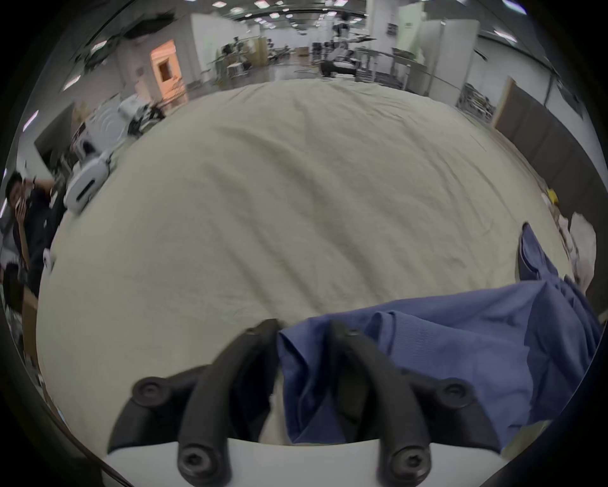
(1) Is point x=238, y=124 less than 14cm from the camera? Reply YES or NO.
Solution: NO
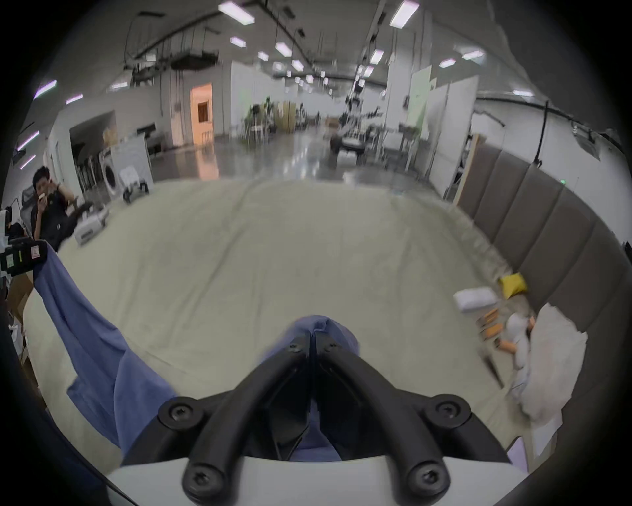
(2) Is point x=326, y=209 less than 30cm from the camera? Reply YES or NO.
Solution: NO
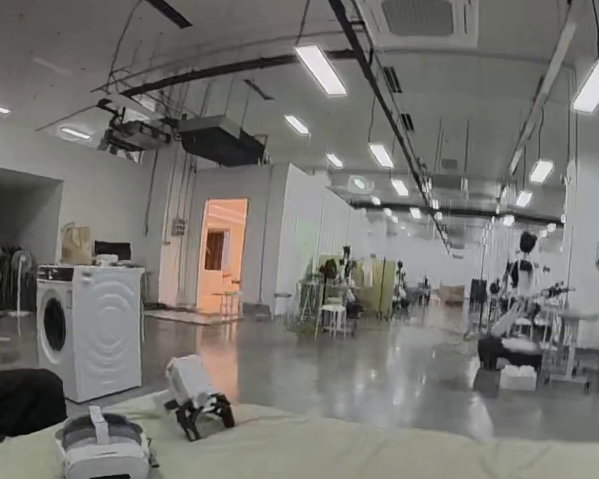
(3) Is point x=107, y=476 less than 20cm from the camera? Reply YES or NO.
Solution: NO
